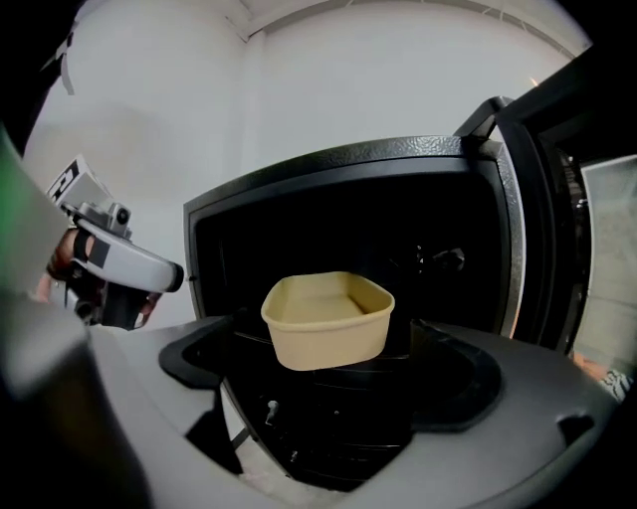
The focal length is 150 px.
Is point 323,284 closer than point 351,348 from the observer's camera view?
No

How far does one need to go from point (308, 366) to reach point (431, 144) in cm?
19.0

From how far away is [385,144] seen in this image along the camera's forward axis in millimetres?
97

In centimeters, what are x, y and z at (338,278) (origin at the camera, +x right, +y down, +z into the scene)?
(3.4, 4.8, 25.3)

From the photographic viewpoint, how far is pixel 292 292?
0.240 meters

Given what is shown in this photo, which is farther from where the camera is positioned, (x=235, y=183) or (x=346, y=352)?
(x=235, y=183)

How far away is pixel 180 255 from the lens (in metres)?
0.417

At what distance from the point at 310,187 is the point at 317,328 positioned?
0.104 m

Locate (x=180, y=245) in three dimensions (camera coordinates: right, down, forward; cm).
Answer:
(-48.2, -2.0, 41.5)

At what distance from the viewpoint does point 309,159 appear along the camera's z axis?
116 mm

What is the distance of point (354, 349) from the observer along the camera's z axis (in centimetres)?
9.3

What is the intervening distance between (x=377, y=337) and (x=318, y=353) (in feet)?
0.142

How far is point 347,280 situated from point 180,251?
1.841 ft

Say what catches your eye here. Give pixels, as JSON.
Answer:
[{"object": "beige open container", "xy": [328, 318]}]

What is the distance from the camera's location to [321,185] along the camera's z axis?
115mm

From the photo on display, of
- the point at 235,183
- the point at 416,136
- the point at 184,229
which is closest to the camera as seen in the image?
the point at 416,136

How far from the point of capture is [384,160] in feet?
0.325

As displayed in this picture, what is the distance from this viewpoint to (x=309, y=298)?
24.4cm
